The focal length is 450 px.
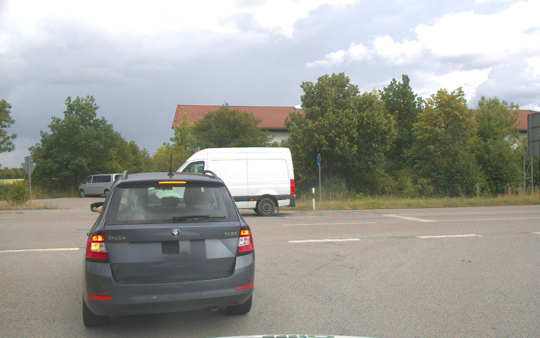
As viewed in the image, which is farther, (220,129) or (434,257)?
(220,129)

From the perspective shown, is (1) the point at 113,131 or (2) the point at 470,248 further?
(1) the point at 113,131

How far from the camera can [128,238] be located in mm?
3719

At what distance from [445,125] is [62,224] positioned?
27004mm

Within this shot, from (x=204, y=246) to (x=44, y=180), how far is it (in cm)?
4605

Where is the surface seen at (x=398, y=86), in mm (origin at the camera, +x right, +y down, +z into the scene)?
(11076, -6779, 40693)

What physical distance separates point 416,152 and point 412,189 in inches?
274

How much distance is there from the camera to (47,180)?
41097 mm

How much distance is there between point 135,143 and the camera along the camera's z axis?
75381 millimetres

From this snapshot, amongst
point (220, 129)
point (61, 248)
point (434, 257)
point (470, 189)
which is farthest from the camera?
point (220, 129)

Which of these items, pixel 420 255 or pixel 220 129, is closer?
pixel 420 255

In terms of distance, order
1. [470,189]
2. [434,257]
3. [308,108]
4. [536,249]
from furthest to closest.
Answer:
[308,108]
[470,189]
[536,249]
[434,257]

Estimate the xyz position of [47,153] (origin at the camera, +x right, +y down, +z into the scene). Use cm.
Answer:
(-2114, -110, 4238)

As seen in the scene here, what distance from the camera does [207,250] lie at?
4.02m

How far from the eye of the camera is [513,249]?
861 centimetres

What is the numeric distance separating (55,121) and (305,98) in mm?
26292

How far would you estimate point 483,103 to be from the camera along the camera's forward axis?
40.1 meters

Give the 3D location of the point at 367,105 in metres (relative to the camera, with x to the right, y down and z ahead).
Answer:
(6.15, -3.81, 30.06)

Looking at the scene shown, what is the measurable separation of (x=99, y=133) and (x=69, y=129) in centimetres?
259

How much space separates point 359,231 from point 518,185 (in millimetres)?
24843

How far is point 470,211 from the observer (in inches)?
730

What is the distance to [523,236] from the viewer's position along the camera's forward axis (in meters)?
10.2

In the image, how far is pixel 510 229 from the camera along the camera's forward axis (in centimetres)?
1148
